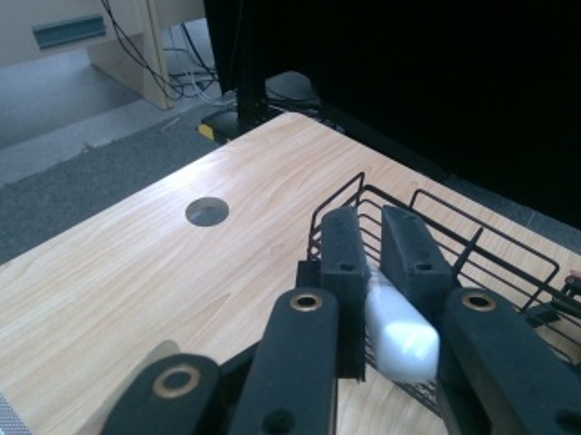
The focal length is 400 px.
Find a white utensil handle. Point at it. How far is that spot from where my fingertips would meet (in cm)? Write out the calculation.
Where the fingertips would meet: pixel (360, 243), depth ≈ 11.4 cm
White utensil handle: pixel (400, 334), depth ≈ 7.1 cm
Ahead = object depth - fingertip depth = 7.1 - 11.4 = -4.3 cm
Right of the fingertips ≈ 0.4 cm
Down from the fingertips ≈ 1.4 cm
Distance = √(ahead² + right² + down²) = √((-4.3)² + 0.4² + 1.4²) = 4.5 cm
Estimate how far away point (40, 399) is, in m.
0.304
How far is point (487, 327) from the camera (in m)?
0.065
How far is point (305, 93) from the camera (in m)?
1.805
